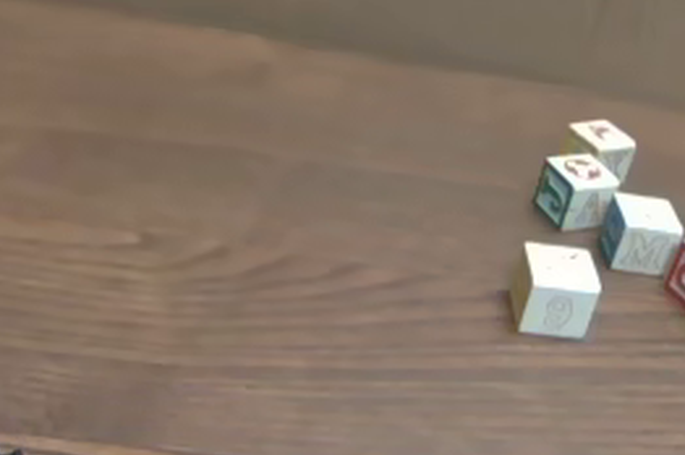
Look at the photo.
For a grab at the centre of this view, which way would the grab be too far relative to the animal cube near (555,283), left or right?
left

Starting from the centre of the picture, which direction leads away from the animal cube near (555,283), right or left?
left

